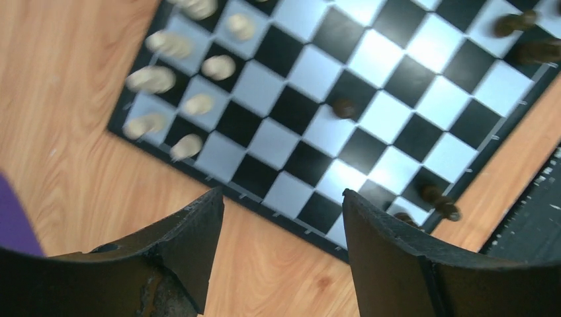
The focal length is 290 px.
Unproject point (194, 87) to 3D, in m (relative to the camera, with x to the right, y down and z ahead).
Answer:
(-0.070, -0.057, 0.221)

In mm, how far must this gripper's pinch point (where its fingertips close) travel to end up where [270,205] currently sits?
99

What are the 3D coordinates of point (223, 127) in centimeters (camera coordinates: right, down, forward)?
(-5.0, -2.7, 22.9)

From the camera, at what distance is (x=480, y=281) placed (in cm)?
4.7

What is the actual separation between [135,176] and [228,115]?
4.29 inches

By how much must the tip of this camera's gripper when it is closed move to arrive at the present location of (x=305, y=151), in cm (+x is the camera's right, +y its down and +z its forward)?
(1.7, -2.5, 8.2)

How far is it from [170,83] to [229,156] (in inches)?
2.83

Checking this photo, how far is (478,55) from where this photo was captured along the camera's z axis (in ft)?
0.689

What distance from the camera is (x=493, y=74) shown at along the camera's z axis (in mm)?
213

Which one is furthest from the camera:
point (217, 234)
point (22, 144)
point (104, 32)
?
point (22, 144)

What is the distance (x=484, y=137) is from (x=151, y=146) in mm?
269

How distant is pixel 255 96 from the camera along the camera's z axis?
0.222m

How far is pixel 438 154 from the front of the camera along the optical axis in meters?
0.229

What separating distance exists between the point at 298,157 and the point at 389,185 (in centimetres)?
8.0

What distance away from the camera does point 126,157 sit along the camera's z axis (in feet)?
0.836

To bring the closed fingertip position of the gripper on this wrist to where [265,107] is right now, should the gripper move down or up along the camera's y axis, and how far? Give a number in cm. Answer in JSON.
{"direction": "up", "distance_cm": 6.0}

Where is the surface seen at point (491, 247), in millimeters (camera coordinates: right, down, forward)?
(195, 81, 267)

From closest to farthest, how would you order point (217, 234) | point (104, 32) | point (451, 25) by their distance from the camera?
point (217, 234)
point (451, 25)
point (104, 32)

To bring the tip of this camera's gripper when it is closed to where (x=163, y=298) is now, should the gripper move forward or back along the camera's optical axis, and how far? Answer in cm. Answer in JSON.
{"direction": "back", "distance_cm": 7.5}

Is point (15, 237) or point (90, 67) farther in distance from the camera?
point (15, 237)

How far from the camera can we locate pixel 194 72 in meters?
0.219

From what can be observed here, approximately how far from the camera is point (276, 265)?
0.913 feet

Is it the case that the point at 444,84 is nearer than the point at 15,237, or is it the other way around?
the point at 444,84

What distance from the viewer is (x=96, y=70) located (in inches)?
9.31

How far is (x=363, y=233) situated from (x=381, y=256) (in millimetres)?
20
